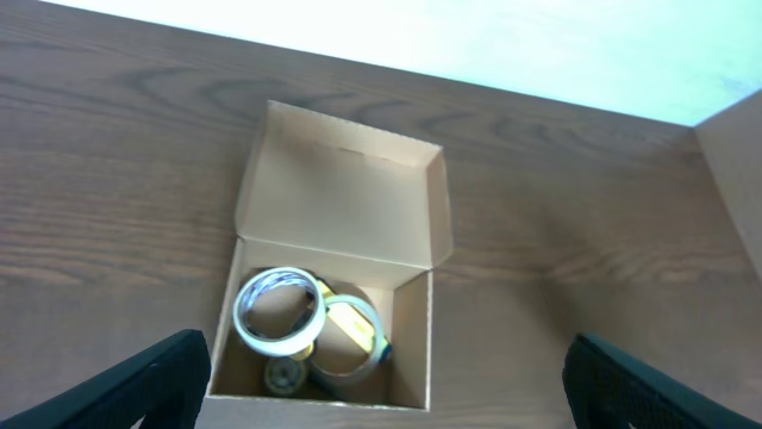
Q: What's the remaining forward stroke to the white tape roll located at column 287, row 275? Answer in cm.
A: 27.7 centimetres
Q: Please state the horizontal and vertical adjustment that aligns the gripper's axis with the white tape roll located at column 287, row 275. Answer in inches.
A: 4.2 inches left; 6.8 inches down
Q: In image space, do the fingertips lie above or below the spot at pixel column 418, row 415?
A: above
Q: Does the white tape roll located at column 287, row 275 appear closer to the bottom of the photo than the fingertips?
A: no
